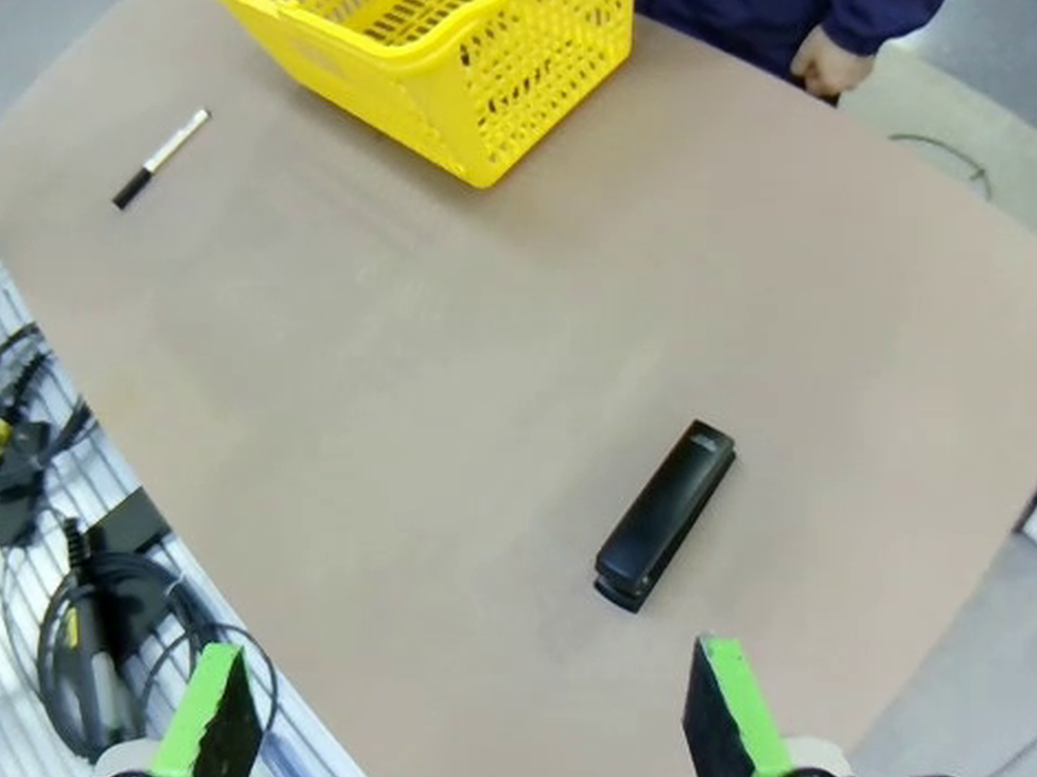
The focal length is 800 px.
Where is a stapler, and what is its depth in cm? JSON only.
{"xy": [663, 513], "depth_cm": 43.9}
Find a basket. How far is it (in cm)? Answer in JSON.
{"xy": [505, 18], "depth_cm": 48.1}
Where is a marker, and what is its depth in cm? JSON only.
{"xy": [164, 157], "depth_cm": 83.2}
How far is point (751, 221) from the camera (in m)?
0.528
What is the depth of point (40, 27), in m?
2.683
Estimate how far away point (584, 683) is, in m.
0.474
